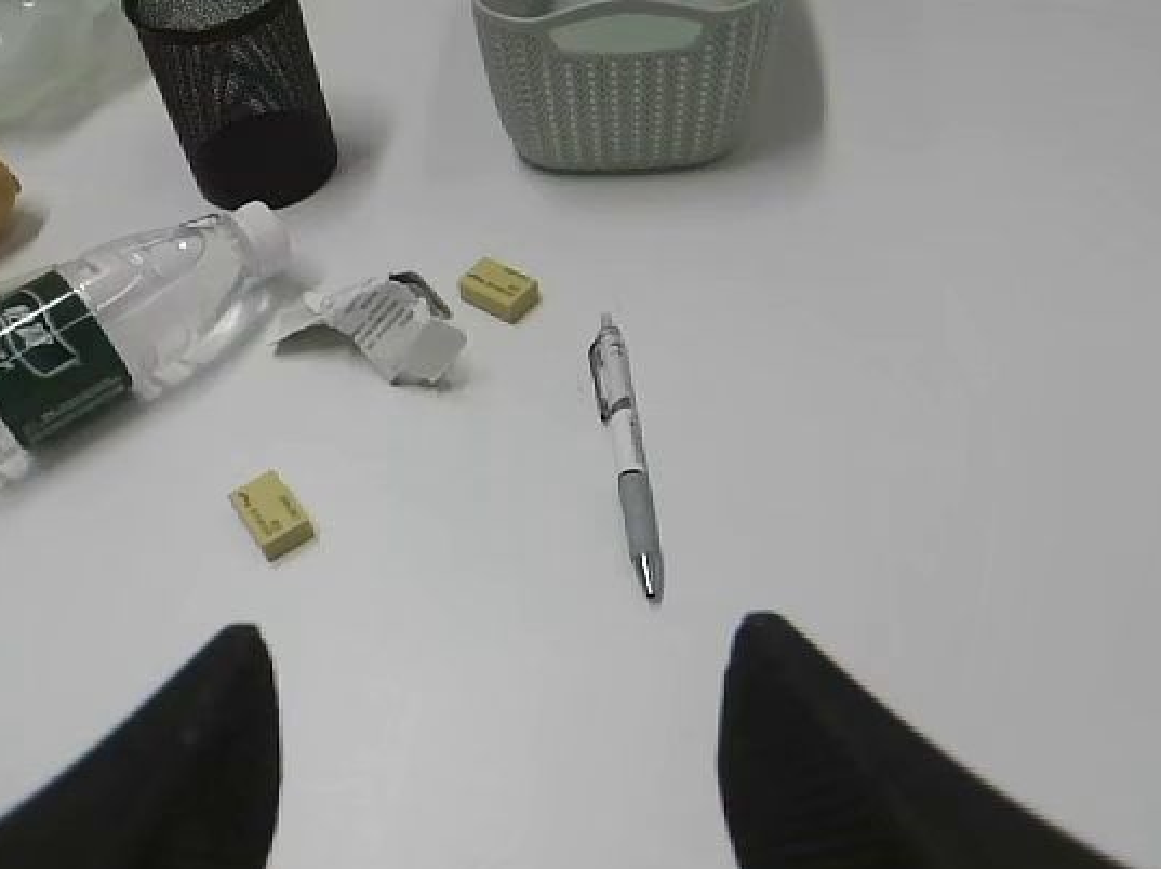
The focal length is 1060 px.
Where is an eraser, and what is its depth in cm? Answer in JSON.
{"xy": [275, 515], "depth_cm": 41.8}
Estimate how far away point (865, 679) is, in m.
0.362
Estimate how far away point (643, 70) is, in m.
0.481
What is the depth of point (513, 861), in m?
0.338
